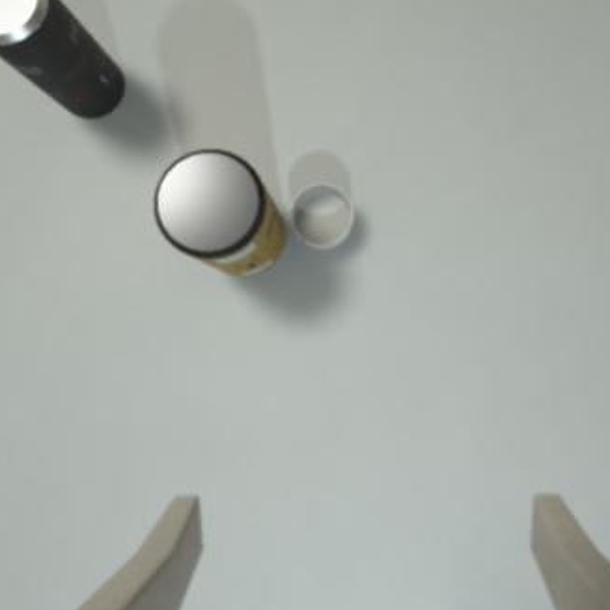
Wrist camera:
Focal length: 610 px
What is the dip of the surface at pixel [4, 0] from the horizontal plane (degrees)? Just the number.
0
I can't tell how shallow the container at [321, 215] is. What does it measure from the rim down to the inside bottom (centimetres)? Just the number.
2
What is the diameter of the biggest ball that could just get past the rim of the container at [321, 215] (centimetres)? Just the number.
4
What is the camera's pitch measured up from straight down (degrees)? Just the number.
5
